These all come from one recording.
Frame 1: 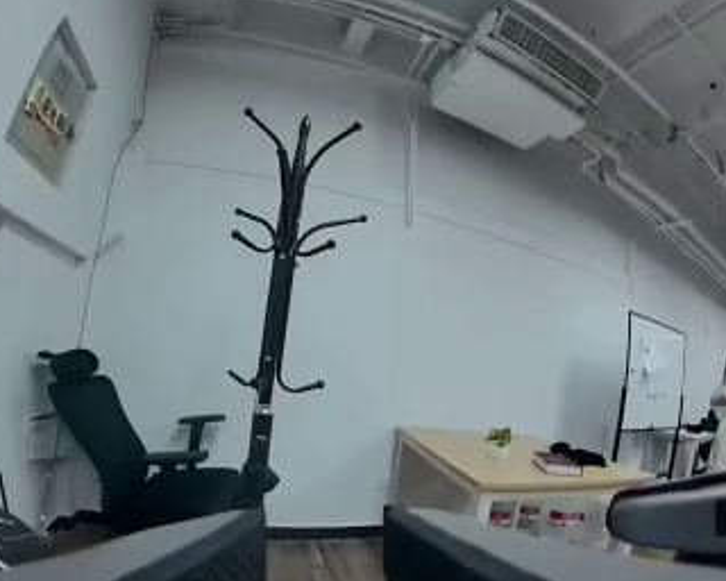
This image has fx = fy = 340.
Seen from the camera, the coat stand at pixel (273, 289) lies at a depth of 0.79 m.
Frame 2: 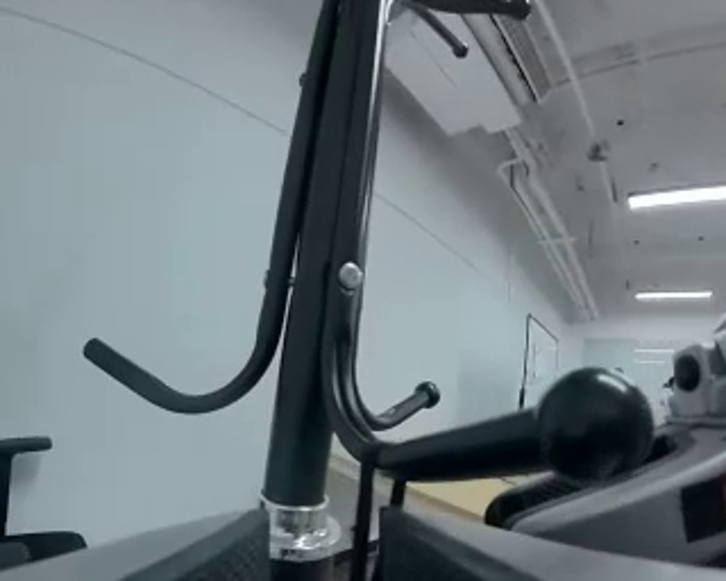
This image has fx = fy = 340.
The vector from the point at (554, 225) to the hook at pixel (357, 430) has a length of 3.66 m.
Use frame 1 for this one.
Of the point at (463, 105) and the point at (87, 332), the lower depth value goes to the point at (87, 332).
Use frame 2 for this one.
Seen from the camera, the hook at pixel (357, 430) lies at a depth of 0.13 m.
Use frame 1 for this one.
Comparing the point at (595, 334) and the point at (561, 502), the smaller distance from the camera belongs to the point at (561, 502).
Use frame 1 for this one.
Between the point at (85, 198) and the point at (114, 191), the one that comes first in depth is the point at (85, 198).
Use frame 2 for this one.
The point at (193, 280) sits 1.14 m from the camera.
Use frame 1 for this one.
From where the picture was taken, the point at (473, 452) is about 1.51 m away.
